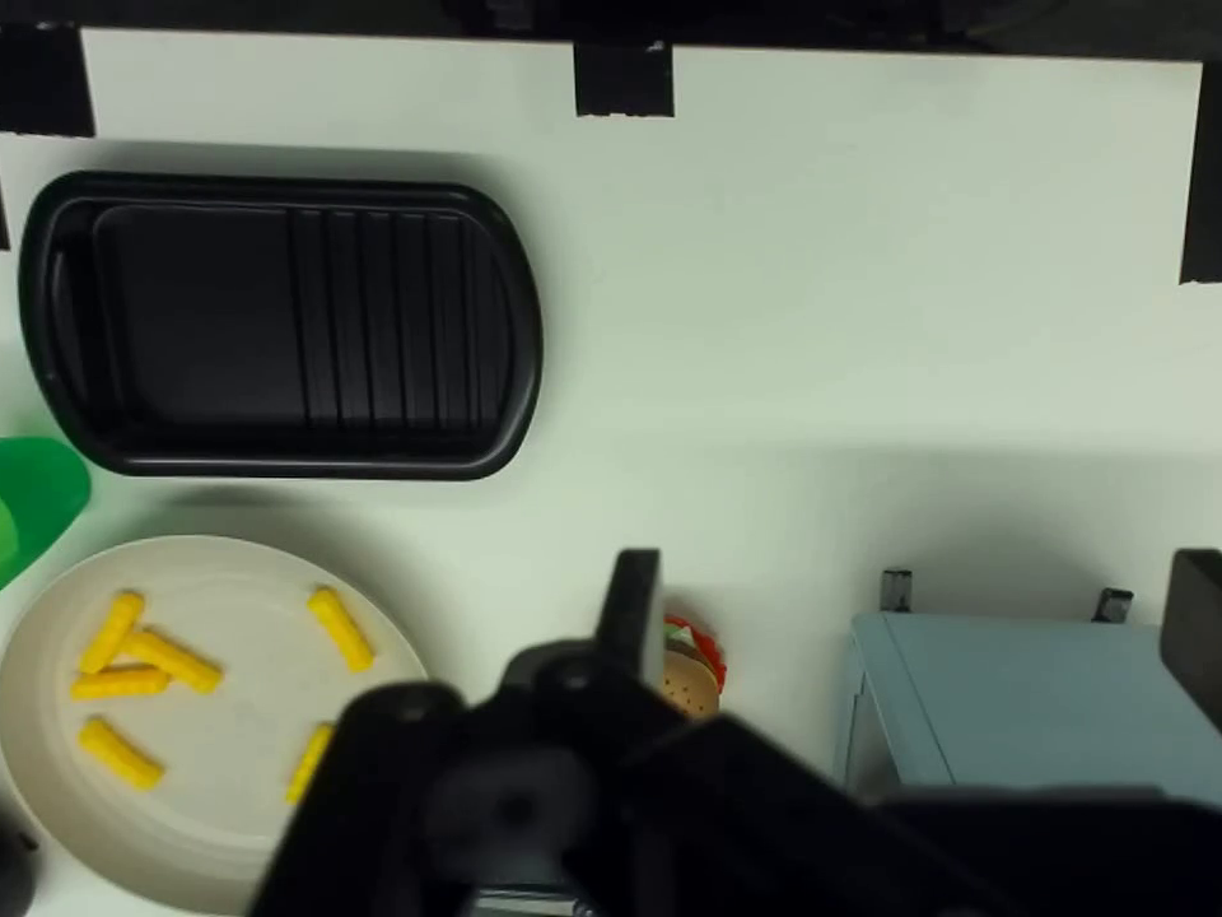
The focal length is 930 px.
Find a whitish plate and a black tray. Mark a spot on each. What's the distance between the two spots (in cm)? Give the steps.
Whitish plate: pixel (234, 731), depth: about 56.6 cm
Black tray: pixel (204, 320), depth: about 49.5 cm
Offset in the image plane: about 24.0 cm
Depth offset = 56.6 - 49.5 = 7.1 cm
Total distance = sqrt(offset in the image plane^2 + depth offset^2) = sqrt(24.0^2 + 7.1^2) = 25.0 cm
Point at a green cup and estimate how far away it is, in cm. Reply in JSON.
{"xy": [31, 497], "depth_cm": 46.1}
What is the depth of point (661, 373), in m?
0.52
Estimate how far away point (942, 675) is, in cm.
46.5
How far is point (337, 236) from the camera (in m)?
0.48
